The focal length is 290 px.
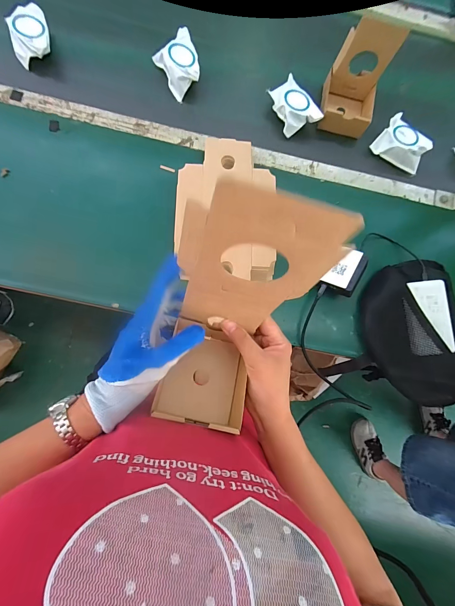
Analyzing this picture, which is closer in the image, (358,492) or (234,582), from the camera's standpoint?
(234,582)

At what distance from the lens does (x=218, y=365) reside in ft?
1.253

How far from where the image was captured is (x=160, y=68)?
2.057ft

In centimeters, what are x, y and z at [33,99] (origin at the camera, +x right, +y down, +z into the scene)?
(-38.7, -40.7, 58.6)

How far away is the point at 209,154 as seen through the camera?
577 millimetres

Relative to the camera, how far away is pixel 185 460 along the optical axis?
25.2cm

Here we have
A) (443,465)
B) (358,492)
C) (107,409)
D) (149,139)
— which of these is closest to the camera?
(107,409)

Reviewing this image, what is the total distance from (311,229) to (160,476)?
21.2 cm

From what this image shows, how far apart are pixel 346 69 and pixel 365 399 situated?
4.158 feet

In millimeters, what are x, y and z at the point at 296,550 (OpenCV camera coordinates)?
(45, 162, 193)

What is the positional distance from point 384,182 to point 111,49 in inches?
25.94

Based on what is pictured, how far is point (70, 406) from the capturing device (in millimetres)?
304

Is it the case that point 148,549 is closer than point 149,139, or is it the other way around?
point 148,549

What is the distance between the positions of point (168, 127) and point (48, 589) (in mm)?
684

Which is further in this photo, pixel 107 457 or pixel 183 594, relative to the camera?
pixel 107 457

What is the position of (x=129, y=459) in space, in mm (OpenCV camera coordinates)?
(-80, 128, 239)

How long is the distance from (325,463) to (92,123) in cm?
144.9

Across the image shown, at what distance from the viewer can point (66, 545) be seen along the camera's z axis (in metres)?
0.161

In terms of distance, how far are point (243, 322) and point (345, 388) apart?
1255 mm

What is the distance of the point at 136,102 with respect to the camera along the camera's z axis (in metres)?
0.626

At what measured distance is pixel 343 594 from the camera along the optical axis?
0.590 feet

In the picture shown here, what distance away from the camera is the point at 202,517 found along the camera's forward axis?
19.9 centimetres

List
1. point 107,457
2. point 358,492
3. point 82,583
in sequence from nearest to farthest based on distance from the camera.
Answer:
point 82,583
point 107,457
point 358,492
